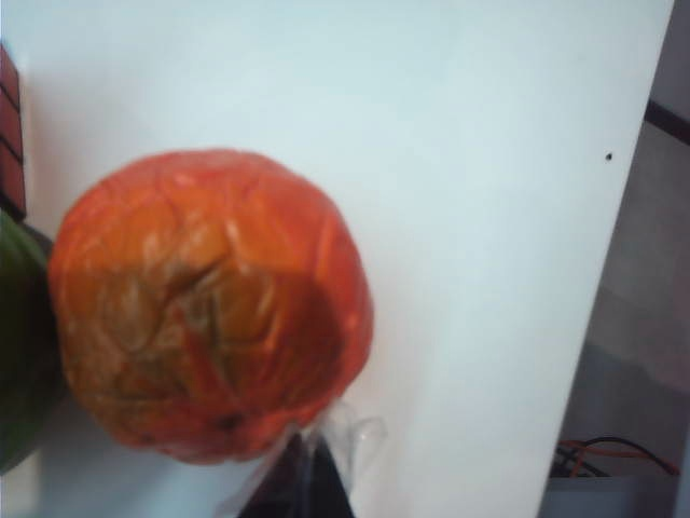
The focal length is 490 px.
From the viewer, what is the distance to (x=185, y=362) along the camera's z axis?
84 mm

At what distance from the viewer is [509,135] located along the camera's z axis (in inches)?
8.23

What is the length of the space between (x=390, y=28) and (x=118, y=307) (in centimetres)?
17.6

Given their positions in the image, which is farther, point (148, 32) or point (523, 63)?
point (523, 63)

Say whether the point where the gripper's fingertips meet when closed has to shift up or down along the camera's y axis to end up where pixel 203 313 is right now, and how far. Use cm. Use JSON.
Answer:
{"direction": "up", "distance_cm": 2.9}

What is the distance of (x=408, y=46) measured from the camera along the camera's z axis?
21.1 centimetres

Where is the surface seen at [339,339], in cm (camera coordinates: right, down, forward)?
(-0.3, 1.6, 9.7)

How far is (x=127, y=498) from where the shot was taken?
134 mm

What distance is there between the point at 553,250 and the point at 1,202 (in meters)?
0.188

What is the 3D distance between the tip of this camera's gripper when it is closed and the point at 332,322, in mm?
26

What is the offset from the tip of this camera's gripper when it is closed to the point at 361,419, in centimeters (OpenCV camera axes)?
(1.2, 1.3, 6.1)

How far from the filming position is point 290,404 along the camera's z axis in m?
0.095

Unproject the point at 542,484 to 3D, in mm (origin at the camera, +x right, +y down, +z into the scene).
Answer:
(63, 74, 164)

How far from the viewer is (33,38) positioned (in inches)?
6.74

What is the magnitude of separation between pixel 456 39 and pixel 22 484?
22.6cm

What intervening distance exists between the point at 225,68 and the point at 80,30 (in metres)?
0.052

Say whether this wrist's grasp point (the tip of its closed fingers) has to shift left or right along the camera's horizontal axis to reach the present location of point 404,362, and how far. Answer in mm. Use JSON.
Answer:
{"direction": "right", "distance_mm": 26}

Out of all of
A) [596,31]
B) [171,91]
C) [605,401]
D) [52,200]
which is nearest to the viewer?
[52,200]

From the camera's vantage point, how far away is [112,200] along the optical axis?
0.094 meters

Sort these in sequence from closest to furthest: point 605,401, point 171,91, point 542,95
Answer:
point 171,91 < point 542,95 < point 605,401

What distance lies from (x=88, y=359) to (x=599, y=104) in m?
0.232

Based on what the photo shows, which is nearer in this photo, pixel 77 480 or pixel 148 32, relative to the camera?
pixel 77 480

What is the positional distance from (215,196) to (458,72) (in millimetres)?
157

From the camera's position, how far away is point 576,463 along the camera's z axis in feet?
2.792

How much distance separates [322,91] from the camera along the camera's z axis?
0.194 meters

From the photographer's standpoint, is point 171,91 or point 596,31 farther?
point 596,31

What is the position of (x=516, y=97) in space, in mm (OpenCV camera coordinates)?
(72, -72, 217)
